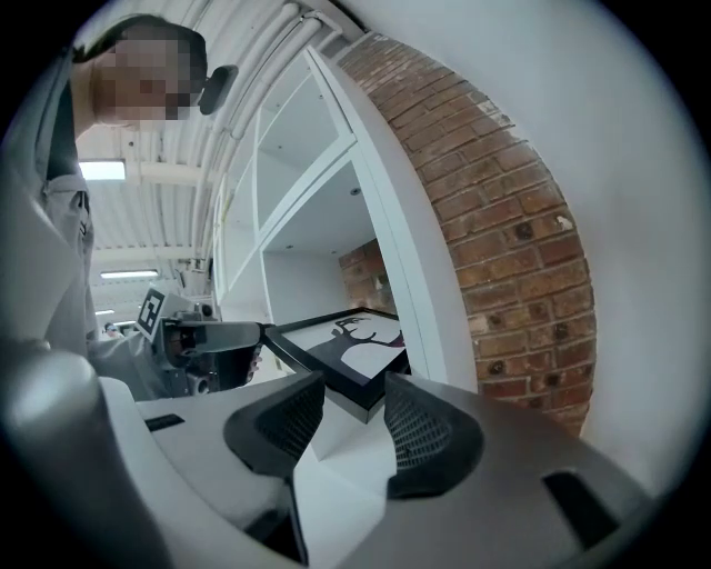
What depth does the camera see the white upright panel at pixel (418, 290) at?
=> 12.7 cm
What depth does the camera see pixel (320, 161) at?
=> 18.7 cm
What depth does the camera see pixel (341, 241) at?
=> 37.3 cm
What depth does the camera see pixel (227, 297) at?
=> 61.9 cm
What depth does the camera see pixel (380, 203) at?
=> 14.2 cm
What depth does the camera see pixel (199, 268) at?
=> 242.3 cm
